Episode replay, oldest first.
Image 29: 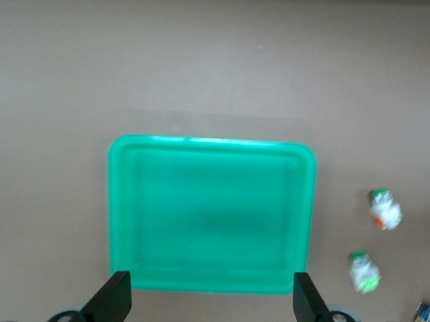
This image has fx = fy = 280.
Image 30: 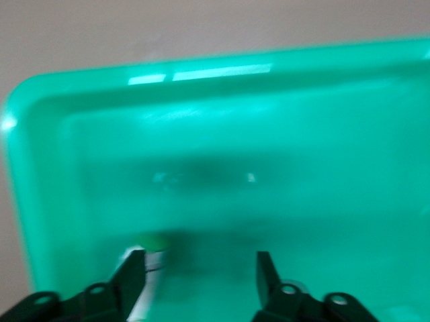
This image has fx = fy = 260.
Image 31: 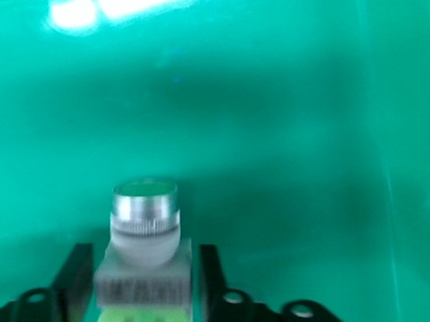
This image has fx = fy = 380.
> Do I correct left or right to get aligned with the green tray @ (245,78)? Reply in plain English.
To bring the tool in line with the green tray @ (245,78), nudge it right.
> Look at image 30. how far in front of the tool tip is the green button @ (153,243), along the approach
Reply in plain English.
The forward distance from the fingertips along the gripper's axis to the green button @ (153,243) is 40 millimeters.
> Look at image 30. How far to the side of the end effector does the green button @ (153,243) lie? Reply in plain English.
I need to move sideways to line up with the green button @ (153,243), and the move is 39 millimeters left.
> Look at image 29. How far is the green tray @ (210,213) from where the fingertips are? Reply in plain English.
Distance from the fingertips to the green tray @ (210,213): 323 millimeters.
